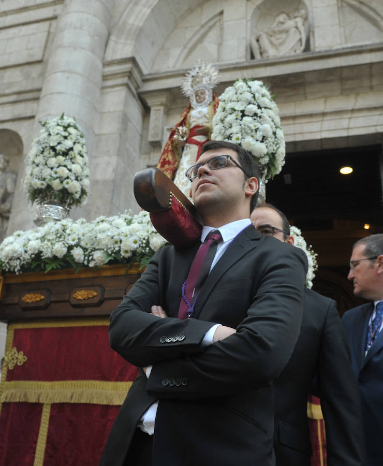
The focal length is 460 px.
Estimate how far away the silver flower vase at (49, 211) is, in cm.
464.8
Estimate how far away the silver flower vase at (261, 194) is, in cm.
366.4
